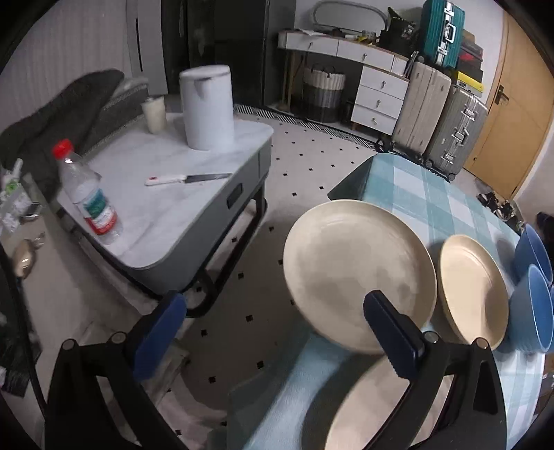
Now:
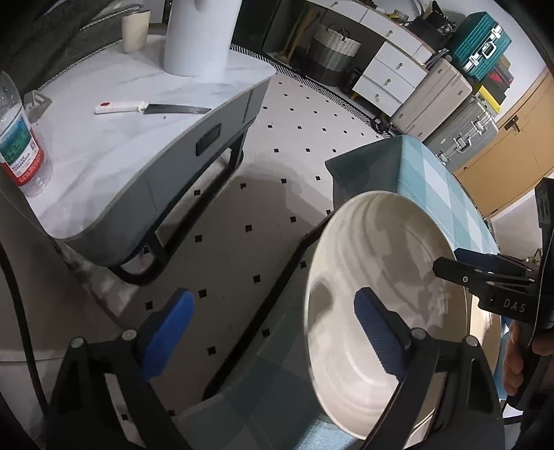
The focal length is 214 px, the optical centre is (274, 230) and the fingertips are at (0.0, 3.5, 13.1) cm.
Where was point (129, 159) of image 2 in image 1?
[182, 215]
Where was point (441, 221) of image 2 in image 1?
[412, 210]
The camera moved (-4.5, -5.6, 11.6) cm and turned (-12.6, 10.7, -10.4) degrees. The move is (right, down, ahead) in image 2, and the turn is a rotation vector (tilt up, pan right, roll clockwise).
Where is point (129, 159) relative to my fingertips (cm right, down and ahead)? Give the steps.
Same point in image 1: (182, 215)
Lens distortion: too large to triangulate
Depth ≈ 21.6 cm
Right of the camera ≈ -18.6 cm
Down from the camera ≈ -9.2 cm
From the fingertips = (right, down, depth) − fingertips = (-18.6, -9.2, 21.6) − (0.0, 3.5, 13.1) = (-18.6, -12.7, 8.5) cm
Between the fingers? no
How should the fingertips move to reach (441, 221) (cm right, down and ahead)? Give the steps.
Same point in image 1: (412, 210)
Lens distortion: too large to triangulate
Depth ≈ 23.0 cm
Right of the camera ≈ 23.3 cm
Down from the camera ≈ -1.3 cm
From the fingertips = (right, down, depth) − fingertips = (23.3, -1.3, 23.0) − (0.0, 3.5, 13.1) = (23.3, -4.8, 9.9) cm
Between the fingers? no
